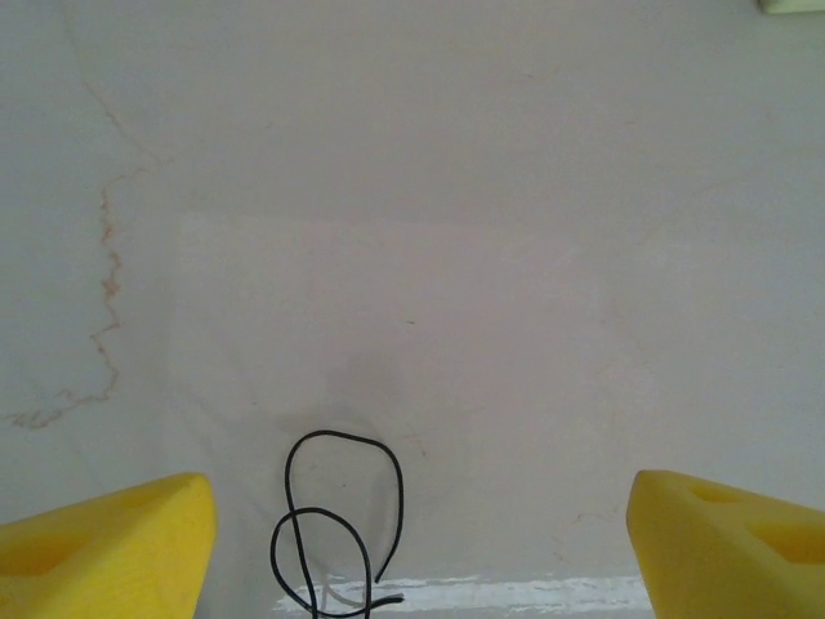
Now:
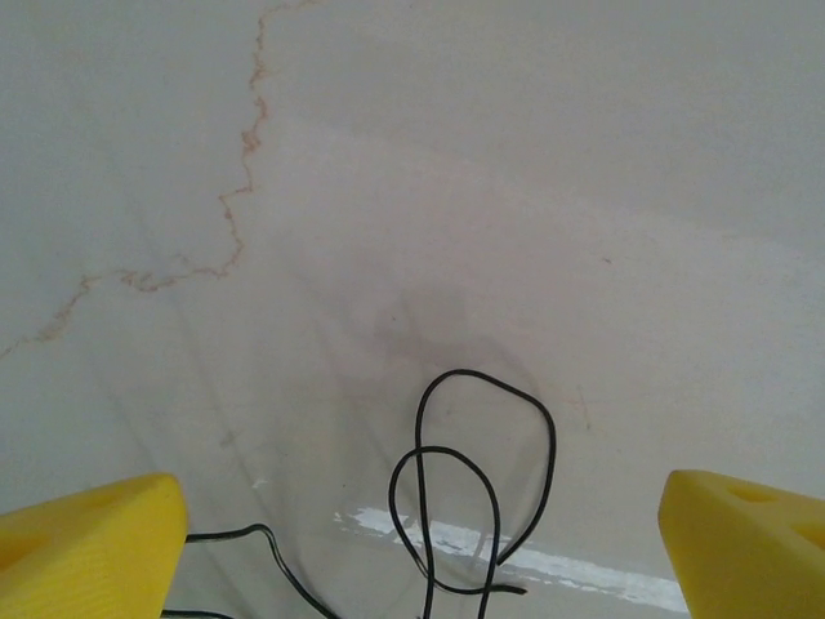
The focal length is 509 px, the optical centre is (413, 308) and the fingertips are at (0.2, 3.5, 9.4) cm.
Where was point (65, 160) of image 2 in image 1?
out of view
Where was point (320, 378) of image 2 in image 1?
[200, 465]
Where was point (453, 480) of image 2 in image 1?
[324, 530]
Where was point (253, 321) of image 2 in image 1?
[136, 431]
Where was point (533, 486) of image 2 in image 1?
[389, 513]
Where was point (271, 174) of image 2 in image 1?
[132, 309]
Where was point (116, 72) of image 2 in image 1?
out of view
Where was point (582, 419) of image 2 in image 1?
[417, 449]
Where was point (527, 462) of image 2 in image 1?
[381, 495]
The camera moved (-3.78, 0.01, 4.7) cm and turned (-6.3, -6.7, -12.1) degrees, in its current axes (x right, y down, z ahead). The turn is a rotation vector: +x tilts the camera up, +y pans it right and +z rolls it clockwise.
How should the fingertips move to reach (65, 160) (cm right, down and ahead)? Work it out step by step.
Same point in image 1: out of view, so can't triangulate
Depth by eye ≈ 16.5 cm
Right of the camera ≈ -11.5 cm
Down from the camera ≈ -4.9 cm
From the fingertips = (right, down, depth) - fingertips = (-11.5, -4.9, 16.5) - (0.2, 3.5, 9.4) = (-11.7, -8.4, 7.1) cm
Between the fingers? no
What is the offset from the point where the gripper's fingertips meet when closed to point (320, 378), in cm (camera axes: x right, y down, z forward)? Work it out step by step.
Same point in image 1: (200, 465)
Lens distortion: small
Corrected for the turn = (200, 465) rotated by (6.3, 6.7, 12.1) degrees = (250, 362)
Parallax in x = 250 - 320 = -70 px
Pixels from centre = 250 - 413 = -163 px
Depth = (focal length * move right - pixels from centre * move ahead) / parallax = (509 * (-3.78) - (-163) * 4.7) / (-70) = (-1924.02 - (-766.1)) / (-70) = -1157.92 / (-70) = 16.5 cm
Right of the camera = (x - centre x) * depth / focal length = (320 - 413) * 16.5 / 509 = -3.0 cm
Down from the camera = (y - centre y) * depth / focal length = (378 - 308) * 16.5 / 509 = 2.3 cm
From the fingertips = (right, down, depth) - fingertips = (-3.0, 2.3, 16.5) - (0.2, 3.5, 9.4) = (-3.2, -1.2, 7.1) cm
Between the fingers? no
